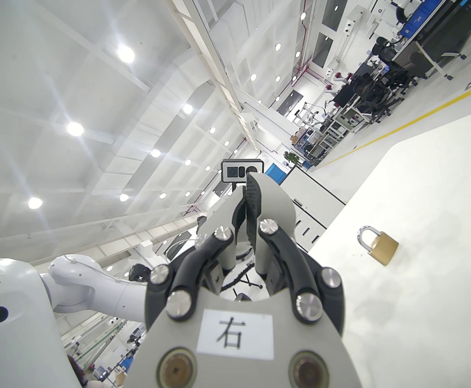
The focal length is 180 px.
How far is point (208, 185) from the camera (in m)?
6.566
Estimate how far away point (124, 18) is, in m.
2.098
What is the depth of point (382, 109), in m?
3.604
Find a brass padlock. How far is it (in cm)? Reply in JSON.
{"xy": [383, 248], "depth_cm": 26.8}
